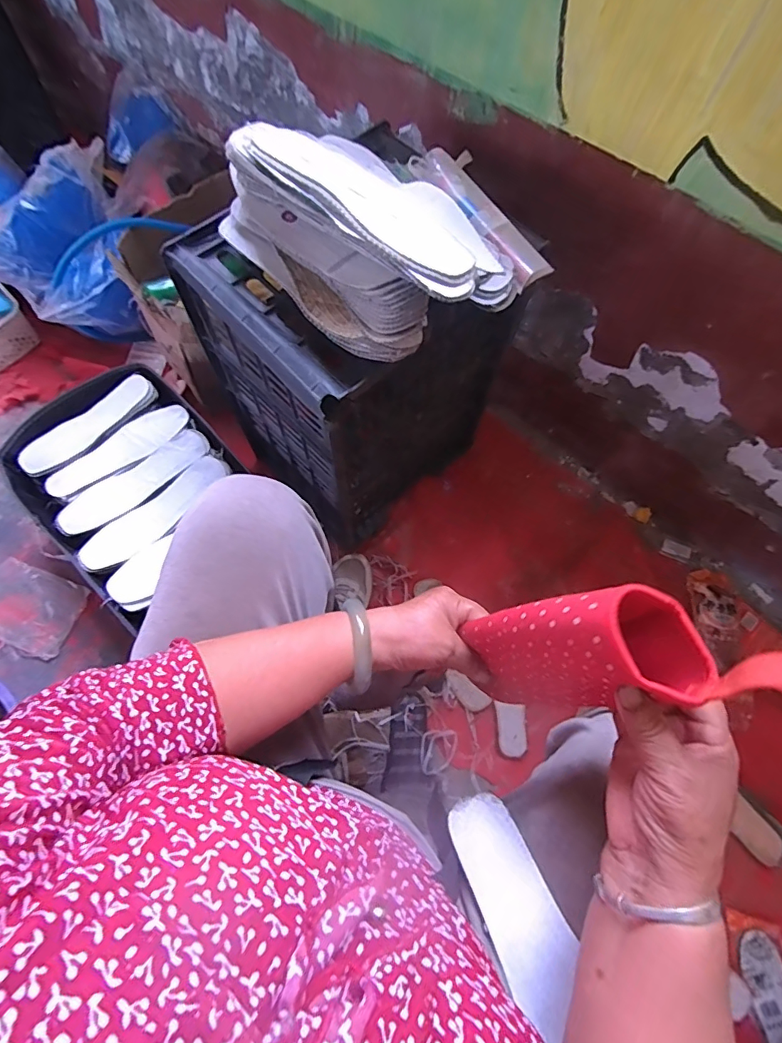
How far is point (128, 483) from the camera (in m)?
0.729
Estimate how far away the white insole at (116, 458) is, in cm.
76.2
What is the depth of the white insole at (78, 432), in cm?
77.8
